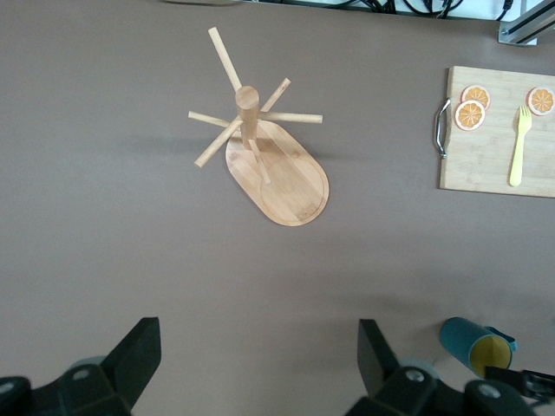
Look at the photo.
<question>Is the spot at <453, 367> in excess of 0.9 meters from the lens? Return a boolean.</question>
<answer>False</answer>
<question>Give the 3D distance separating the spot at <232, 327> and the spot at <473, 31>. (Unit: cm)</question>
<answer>Roughly 74.5 centimeters.</answer>
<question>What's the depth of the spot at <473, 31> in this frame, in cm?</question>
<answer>It's roughly 65.7 centimeters from the lens.</answer>
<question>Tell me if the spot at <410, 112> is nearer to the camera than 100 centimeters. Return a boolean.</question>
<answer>True</answer>
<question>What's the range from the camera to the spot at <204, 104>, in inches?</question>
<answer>The spot at <204, 104> sits about 24.3 inches away.</answer>
